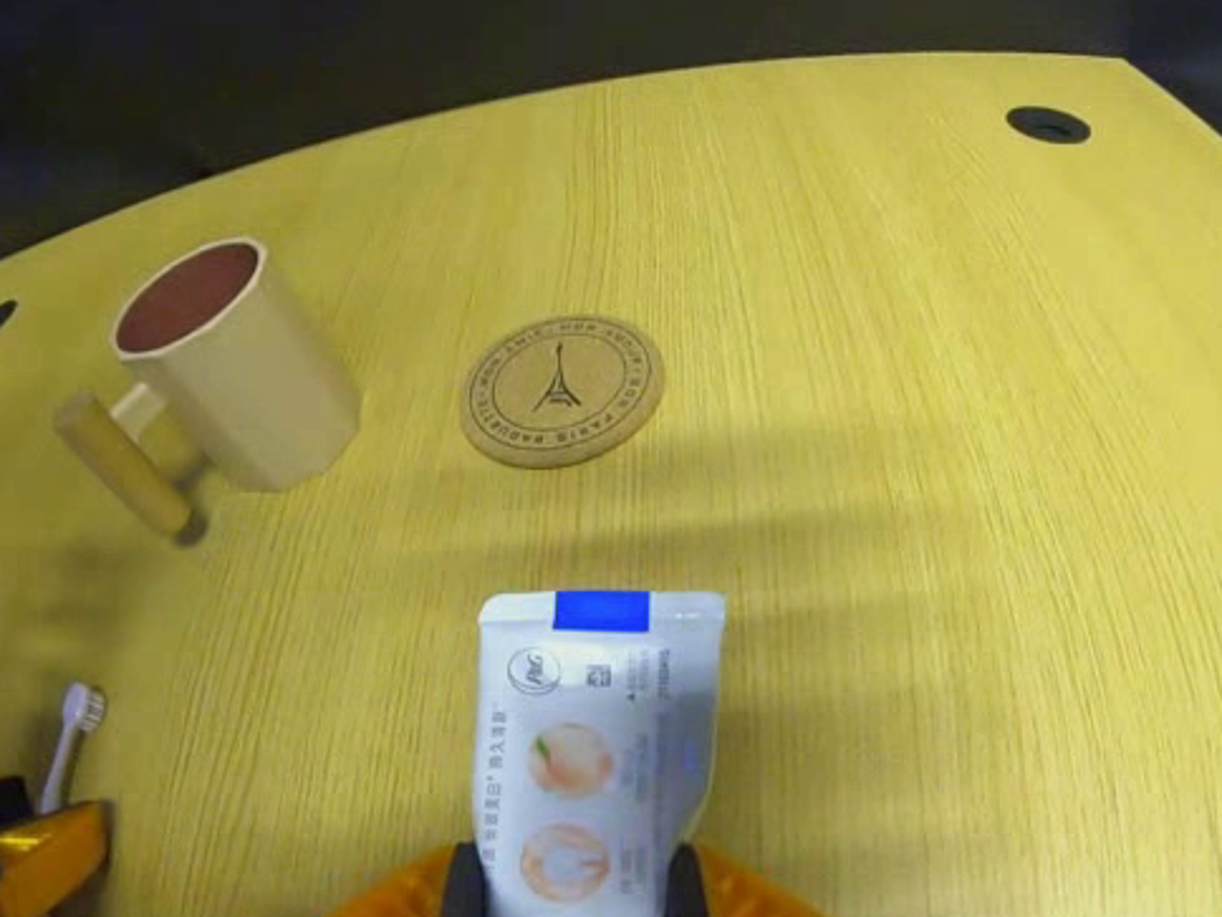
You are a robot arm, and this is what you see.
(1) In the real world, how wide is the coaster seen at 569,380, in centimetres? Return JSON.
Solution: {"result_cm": 8.7}
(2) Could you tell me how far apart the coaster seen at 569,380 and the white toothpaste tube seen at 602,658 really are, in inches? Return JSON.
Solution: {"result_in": 9.1}
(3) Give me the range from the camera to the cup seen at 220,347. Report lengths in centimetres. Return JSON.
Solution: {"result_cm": 28.9}
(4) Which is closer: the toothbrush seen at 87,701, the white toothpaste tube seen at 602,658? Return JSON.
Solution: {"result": "white toothpaste tube"}
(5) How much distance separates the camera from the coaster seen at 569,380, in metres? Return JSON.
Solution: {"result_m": 0.346}
